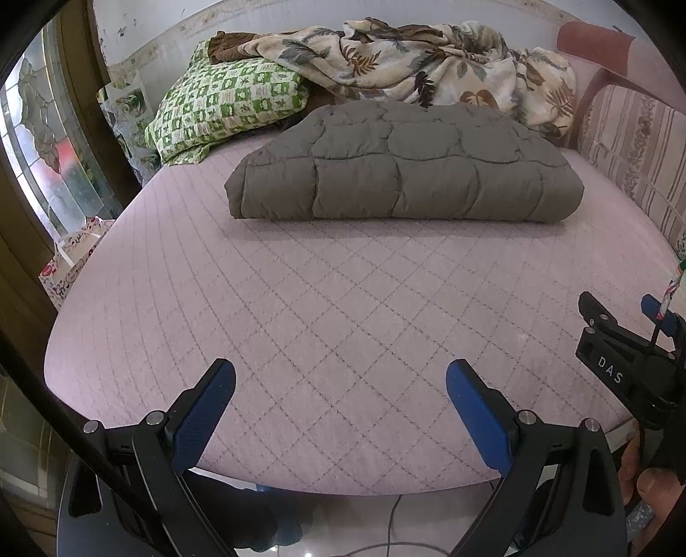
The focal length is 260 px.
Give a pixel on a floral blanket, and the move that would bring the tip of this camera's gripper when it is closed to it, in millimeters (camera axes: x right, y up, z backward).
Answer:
[412,64], offset (180, 602, -349)

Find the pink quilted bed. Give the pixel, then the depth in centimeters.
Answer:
(326, 309), 25.8 centimeters

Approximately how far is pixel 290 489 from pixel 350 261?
0.794 feet

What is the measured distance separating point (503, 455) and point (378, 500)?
16.5 cm

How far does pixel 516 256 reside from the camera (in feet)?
0.902

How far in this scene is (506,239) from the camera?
0.296 meters

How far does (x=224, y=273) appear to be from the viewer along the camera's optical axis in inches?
12.14

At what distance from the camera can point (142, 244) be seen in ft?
1.308

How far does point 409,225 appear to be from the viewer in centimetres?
33.3

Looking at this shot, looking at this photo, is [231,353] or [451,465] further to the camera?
[231,353]

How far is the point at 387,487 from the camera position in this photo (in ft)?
0.521

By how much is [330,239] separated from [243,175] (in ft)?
0.484

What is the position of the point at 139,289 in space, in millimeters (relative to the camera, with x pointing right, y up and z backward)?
(-304, -4, -312)

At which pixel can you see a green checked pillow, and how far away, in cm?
[223, 107], 50.8 cm

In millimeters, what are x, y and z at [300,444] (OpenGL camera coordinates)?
(-33, -126, -181)

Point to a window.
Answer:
(39, 146)

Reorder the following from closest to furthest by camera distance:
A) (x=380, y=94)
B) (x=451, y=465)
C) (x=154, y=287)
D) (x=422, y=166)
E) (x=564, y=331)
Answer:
(x=451, y=465) < (x=564, y=331) < (x=422, y=166) < (x=154, y=287) < (x=380, y=94)

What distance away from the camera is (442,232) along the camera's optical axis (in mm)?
318

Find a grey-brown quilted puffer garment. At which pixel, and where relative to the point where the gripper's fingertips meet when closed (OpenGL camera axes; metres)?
(403, 172), offset (0.073, 0.170, -0.155)

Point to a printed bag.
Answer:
(73, 266)

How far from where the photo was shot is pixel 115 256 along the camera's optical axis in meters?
0.396

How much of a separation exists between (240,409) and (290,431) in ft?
0.163

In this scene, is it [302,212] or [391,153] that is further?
[302,212]
